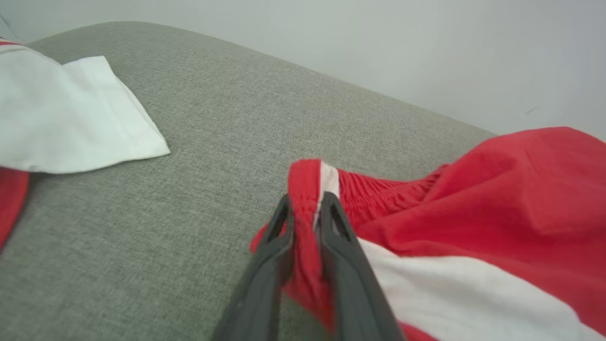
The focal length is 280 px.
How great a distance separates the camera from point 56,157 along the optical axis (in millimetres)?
128

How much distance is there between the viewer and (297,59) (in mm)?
458

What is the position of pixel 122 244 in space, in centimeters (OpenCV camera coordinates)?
(-7.7, 3.1, 11.5)

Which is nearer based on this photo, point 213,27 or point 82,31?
point 82,31

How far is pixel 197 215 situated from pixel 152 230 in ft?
0.07

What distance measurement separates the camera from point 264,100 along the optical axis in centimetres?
22.2

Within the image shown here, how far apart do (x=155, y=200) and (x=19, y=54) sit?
0.428 feet

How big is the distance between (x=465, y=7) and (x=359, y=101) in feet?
0.82

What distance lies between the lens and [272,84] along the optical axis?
0.25 metres

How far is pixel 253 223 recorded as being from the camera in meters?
0.14

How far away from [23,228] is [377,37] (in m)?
0.44

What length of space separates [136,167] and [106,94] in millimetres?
71

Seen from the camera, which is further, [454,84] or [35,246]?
[454,84]

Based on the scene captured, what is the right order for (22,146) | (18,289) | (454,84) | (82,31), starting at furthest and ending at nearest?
(454,84), (82,31), (22,146), (18,289)

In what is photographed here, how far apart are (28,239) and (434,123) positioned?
0.30 metres

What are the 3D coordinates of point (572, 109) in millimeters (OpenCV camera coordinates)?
(420, -95, 420)

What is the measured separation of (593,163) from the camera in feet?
0.49

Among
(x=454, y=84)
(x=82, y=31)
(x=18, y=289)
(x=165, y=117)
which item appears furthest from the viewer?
(x=454, y=84)

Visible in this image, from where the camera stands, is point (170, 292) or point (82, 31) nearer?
point (170, 292)

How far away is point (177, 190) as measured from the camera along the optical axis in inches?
5.51

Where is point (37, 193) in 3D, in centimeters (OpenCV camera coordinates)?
(-12.2, 1.1, 12.2)

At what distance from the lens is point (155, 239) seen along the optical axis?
4.73 inches

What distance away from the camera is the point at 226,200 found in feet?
0.47
